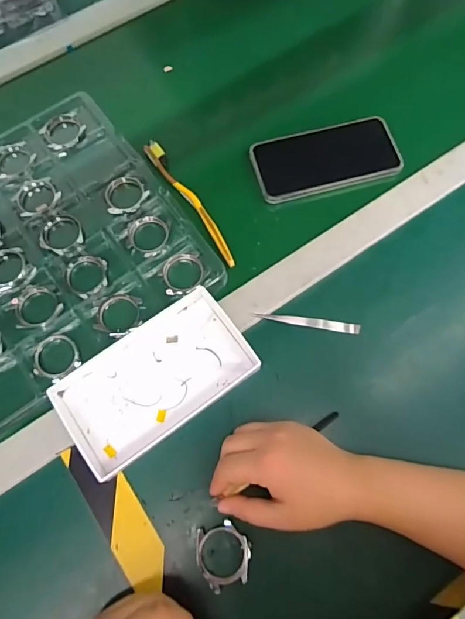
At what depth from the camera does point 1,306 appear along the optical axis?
46.1cm

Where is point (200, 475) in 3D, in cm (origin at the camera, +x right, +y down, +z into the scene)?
(-2.9, 15.2, 40.2)

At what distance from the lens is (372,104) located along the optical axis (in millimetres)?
884

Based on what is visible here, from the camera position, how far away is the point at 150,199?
1.626 feet

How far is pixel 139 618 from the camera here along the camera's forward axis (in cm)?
32.2

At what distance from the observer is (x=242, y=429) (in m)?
0.392

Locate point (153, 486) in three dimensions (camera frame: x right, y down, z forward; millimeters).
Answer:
(-72, 161, 400)

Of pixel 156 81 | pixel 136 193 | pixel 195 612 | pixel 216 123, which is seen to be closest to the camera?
pixel 195 612

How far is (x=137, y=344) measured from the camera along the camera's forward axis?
0.435 metres

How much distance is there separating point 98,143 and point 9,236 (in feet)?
0.502

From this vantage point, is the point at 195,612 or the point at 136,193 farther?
the point at 136,193

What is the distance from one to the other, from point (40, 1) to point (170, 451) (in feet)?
1.929

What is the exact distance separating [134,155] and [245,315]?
0.762 ft

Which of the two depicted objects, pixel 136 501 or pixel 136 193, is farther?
pixel 136 193

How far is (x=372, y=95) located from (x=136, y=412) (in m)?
0.795

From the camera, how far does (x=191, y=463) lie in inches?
15.98

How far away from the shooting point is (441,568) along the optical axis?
370mm

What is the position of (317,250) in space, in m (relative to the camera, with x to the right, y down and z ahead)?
(0.091, -0.063, 0.473)

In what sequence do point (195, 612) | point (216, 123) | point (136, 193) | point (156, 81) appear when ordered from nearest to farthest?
point (195, 612) < point (136, 193) < point (156, 81) < point (216, 123)

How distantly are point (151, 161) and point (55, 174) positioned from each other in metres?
0.115

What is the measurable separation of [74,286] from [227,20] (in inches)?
22.19

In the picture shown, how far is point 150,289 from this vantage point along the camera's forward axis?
468 mm

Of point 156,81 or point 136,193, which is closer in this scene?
point 136,193
